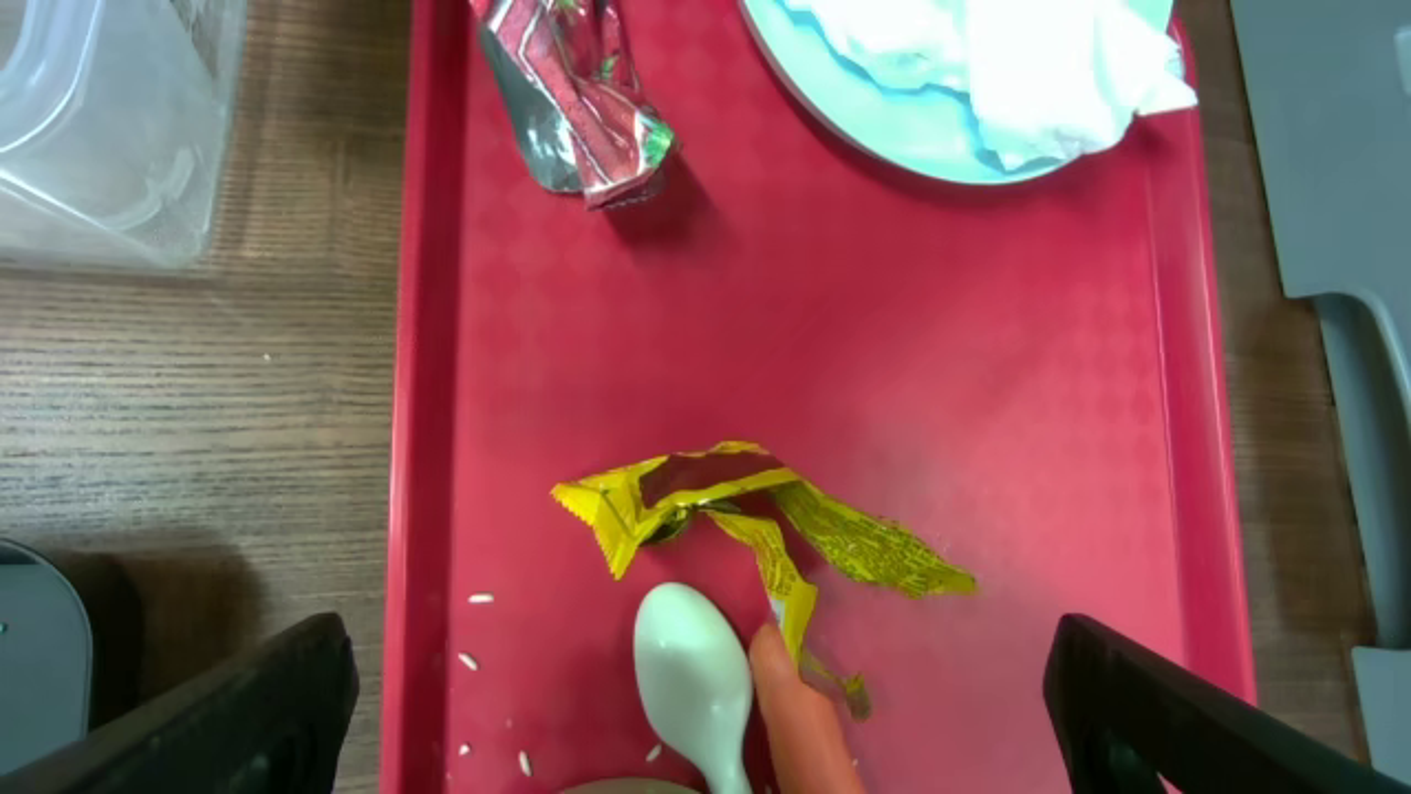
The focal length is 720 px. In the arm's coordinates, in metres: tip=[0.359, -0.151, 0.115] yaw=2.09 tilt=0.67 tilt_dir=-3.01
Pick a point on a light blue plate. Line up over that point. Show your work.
Light blue plate: at (913, 124)
Spot straight below the gripper: (581, 574)
Offset right in the image ≈ 0.110 m
Offset up in the image ≈ 0.157 m
Image right, in the arm's axes = (cos(yaw), sin(yaw)) = (cos(2.09), sin(2.09)) = (-0.496, 0.868)
Image up, in the arm's axes = (-sin(yaw), cos(yaw)) = (-0.868, -0.496)
Move = offset right × image right + offset up × image up = 0.110 × (-0.496, 0.868) + 0.157 × (-0.868, -0.496) = (-0.191, 0.018) m
New position = tip + move = (0.359, -0.151) + (-0.191, 0.018) = (0.168, -0.133) m
Length of the move = √((-0.191)² + 0.018²) = 0.192 m
Lined up already (within 0.02 m)? 0.192 ≥ 0.02, so no
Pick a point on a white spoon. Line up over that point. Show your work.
White spoon: at (693, 664)
Spot straight below the gripper: (581, 574)
Offset right in the image ≈ 0.033 m
Offset up in the image ≈ -0.026 m
Image right, in the arm's axes = (cos(yaw), sin(yaw)) = (cos(2.09), sin(2.09)) = (-0.496, 0.868)
Image up, in the arm's axes = (-sin(yaw), cos(yaw)) = (-0.868, -0.496)
Move = offset right × image right + offset up × image up = 0.033 × (-0.496, 0.868) + (-0.026) × (-0.868, -0.496) = (0.006, 0.042) m
New position = tip + move = (0.359, -0.151) + (0.006, 0.042) = (0.365, -0.109) m
Length of the move = √(0.006² + 0.042²) = 0.042 m
Lined up already (within 0.02 m)? 0.042 ≥ 0.02, so no
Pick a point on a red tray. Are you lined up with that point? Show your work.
Red tray: at (949, 338)
Spot straight below the gripper: (581, 574)
Offset right in the image ≈ 0.130 m
Offset up in the image ≈ 0.082 m
Image right, in the arm's axes = (cos(yaw), sin(yaw)) = (cos(2.09), sin(2.09)) = (-0.496, 0.868)
Image up, in the arm's axes = (-sin(yaw), cos(yaw)) = (-0.868, -0.496)
Move = offset right × image right + offset up × image up = 0.130 × (-0.496, 0.868) + 0.082 × (-0.868, -0.496) = (-0.136, 0.072) m
New position = tip + move = (0.359, -0.151) + (-0.136, 0.072) = (0.223, -0.079) m
Length of the move = √((-0.136)² + 0.072²) = 0.154 m
Lined up (within 0.02 m)? 0.154 ≥ 0.02, so no
